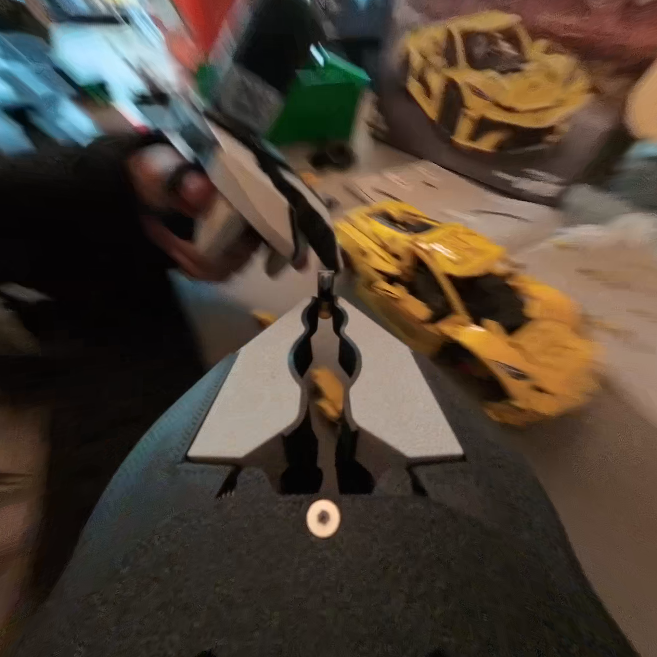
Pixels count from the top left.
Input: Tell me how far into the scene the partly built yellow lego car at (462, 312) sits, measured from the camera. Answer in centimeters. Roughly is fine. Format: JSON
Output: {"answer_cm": 21}
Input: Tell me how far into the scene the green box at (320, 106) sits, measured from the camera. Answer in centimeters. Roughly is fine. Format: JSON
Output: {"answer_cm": 50}
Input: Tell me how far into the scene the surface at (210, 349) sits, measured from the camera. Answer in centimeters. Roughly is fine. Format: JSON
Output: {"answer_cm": 24}
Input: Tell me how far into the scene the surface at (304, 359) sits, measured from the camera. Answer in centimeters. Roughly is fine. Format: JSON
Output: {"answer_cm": 10}
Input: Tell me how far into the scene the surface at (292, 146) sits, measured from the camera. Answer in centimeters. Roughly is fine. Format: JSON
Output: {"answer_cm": 53}
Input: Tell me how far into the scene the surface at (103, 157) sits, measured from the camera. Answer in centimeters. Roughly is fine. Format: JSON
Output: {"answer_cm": 20}
